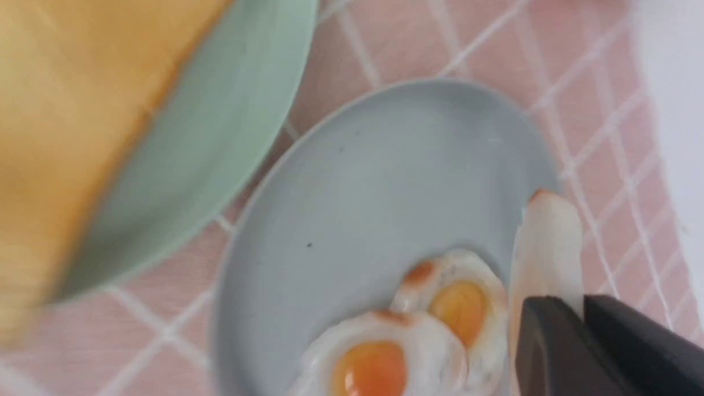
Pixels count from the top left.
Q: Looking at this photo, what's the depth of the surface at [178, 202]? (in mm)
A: around 168mm
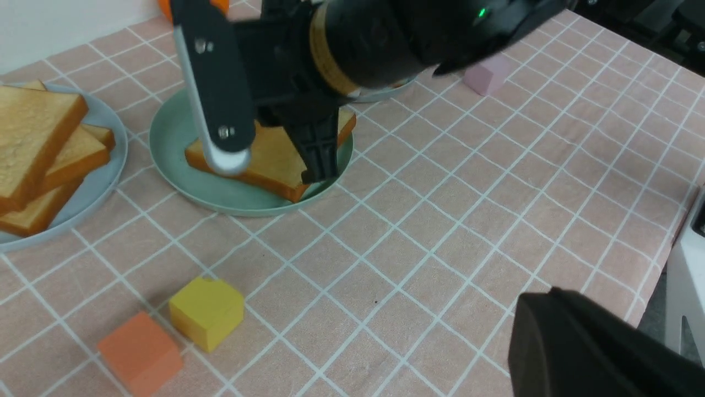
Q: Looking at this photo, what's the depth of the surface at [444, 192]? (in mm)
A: around 486mm
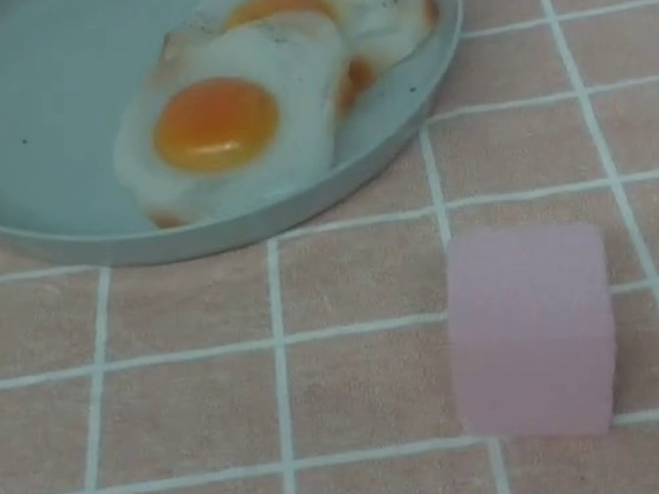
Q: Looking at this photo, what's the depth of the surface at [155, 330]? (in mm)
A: around 320mm
